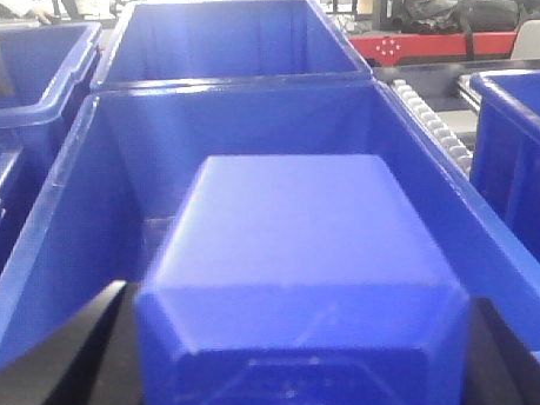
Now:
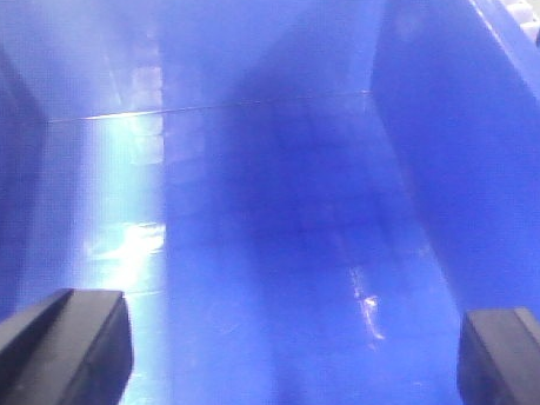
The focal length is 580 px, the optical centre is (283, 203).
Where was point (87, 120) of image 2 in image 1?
[171, 218]
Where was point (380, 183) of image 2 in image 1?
hidden
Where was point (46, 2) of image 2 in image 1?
[159, 141]
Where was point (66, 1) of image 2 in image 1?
[170, 140]
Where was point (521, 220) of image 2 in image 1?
[439, 242]
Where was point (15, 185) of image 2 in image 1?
[126, 252]
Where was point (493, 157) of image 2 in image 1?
[424, 212]
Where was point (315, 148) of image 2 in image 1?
hidden
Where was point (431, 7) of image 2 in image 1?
[390, 140]
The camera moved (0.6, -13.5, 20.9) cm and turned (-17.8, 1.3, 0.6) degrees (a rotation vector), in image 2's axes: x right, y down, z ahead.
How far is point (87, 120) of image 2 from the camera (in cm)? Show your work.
Match in image 1: (171, 218)
Lens distortion: small
Without the rotation = (171, 218) rotated by (17.8, -1.3, -0.6) degrees = (151, 34)
Parallax in y = 34 - 120 = -86 px
Pixels from centre = 34 - 203 = -169 px
Depth = (focal length · move down - pixels from centre · move ahead) / parallax = (580 · (-13.5) - (-169) · 20.9) / (-86) = (-7830 - (-3532.1)) / (-86) = -4297.9 / (-86) = 50.0 cm
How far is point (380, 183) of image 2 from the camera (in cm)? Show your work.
Match in image 1: hidden, so can't triangulate
Depth ≈ 44.9 cm
